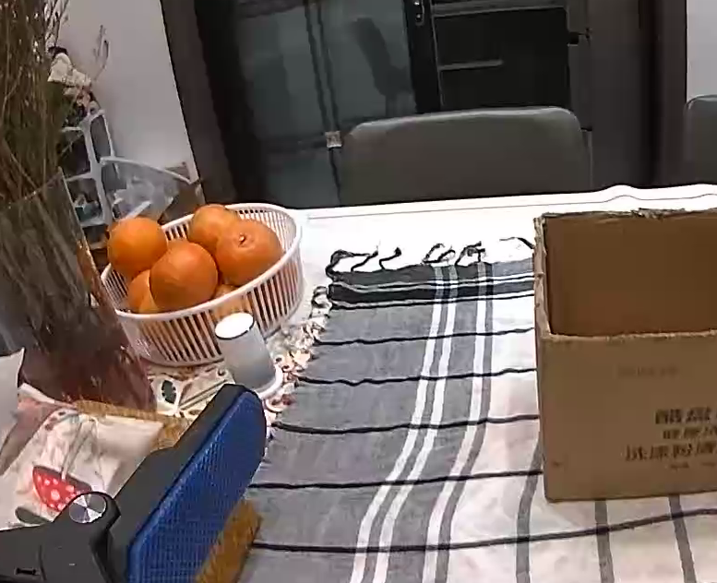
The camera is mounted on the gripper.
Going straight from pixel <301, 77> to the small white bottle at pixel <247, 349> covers 142 cm.
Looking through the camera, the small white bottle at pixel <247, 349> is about 50 cm away.
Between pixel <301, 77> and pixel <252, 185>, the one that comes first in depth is pixel <301, 77>.
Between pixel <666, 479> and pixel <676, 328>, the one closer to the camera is pixel <666, 479>.
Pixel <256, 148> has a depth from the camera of 190 cm.
